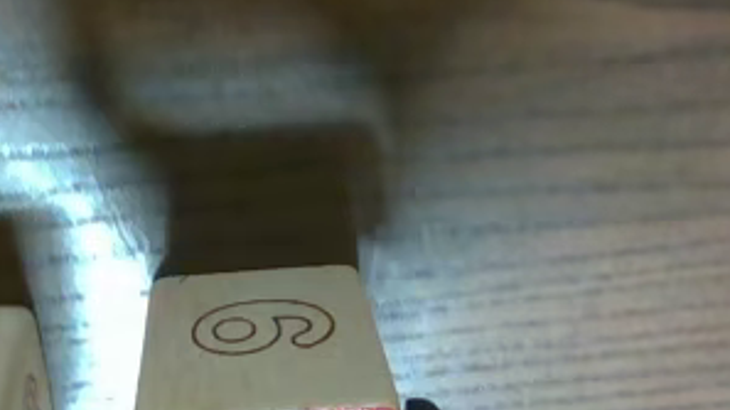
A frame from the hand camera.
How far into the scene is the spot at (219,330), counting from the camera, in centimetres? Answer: 10.0 cm, roughly.
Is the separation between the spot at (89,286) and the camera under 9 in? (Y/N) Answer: Y
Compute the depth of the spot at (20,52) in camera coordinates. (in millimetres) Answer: It's about 94 mm away.
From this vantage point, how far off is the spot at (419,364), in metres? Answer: Its depth is about 0.125 m.
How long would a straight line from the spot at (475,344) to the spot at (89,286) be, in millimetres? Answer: Just about 58 mm.
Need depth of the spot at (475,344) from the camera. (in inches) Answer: Depth: 4.9 in.
